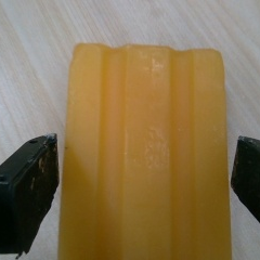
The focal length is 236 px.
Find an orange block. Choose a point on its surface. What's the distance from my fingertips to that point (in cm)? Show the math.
Where the fingertips would meet: at (140, 143), depth ≈ 11.2 cm
Orange block: at (144, 157), depth ≈ 10.6 cm
Forward = object depth − fingertip depth = 10.6 − 11.2 = -0.6 cm
Right of the fingertips ≈ 0.1 cm
Down from the fingertips ≈ 0.6 cm
Total distance = √(forward² + right² + down²) = √((-0.6)² + 0.1² + 0.6²) = 0.9 cm
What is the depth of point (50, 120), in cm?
13.4
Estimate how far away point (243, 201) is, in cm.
8.9
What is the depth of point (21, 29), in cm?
14.1
